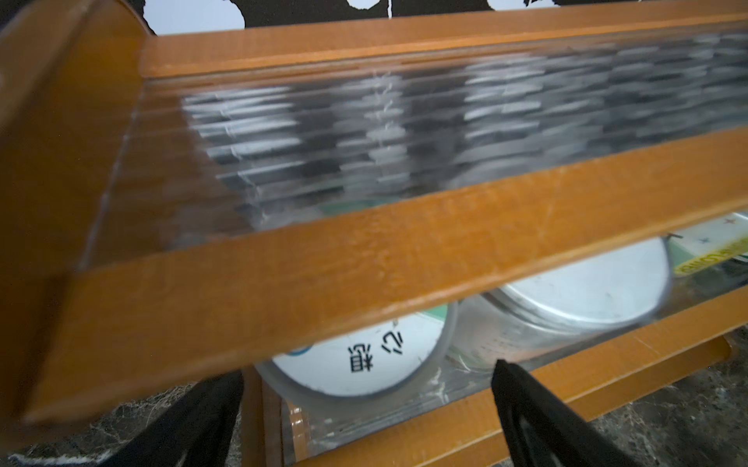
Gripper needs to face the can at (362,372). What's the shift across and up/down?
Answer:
Left: 0.002 m; up: 0.012 m.
